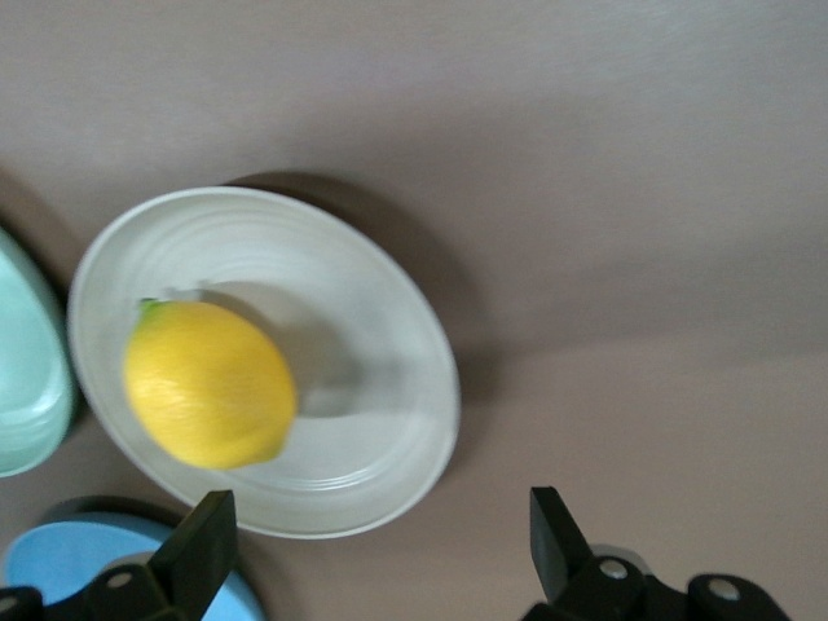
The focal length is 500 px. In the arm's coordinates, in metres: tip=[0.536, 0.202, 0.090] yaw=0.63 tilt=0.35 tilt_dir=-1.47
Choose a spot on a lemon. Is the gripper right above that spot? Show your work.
Lemon: pixel (208, 382)
Going straight down, the gripper lands at: (421, 373)
Error right in the image ≈ -0.090 m
Error up in the image ≈ 0.006 m
Image right, in the arm's axes = (cos(yaw), sin(yaw)) = (cos(0.63), sin(0.63)) = (0.808, 0.589)
Image up, in the arm's axes = (-sin(yaw), cos(yaw)) = (-0.589, 0.808)
Move = error right × image right + error up × image up = -0.090 × (0.808, 0.589) + 0.006 × (-0.589, 0.808) = (-0.076, -0.048) m
Goal = tip + move = (0.536, 0.202) + (-0.076, -0.048) = (0.460, 0.154) m
Length of the move = √((-0.076)² + (-0.048)²) = 0.090 m
Lined up (within 0.02 m)? 0.090 ≥ 0.02, so no
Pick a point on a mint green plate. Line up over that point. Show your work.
Mint green plate: pixel (39, 397)
Going straight down, the gripper lands at: (421, 373)
Error right in the image ≈ -0.228 m
Error up in the image ≈ -0.039 m
Image right, in the arm's axes = (cos(yaw), sin(yaw)) = (cos(0.63), sin(0.63)) = (0.808, 0.589)
Image up, in the arm's axes = (-sin(yaw), cos(yaw)) = (-0.589, 0.808)
Move = error right × image right + error up × image up = -0.228 × (0.808, 0.589) + (-0.039) × (-0.589, 0.808) = (-0.161, -0.166) m
Goal = tip + move = (0.536, 0.202) + (-0.161, -0.166) = (0.375, 0.036) m
Length of the move = √((-0.161)² + (-0.166)²) = 0.231 m
Lined up to begin with (within 0.02 m)? 0.231 ≥ 0.02, so no
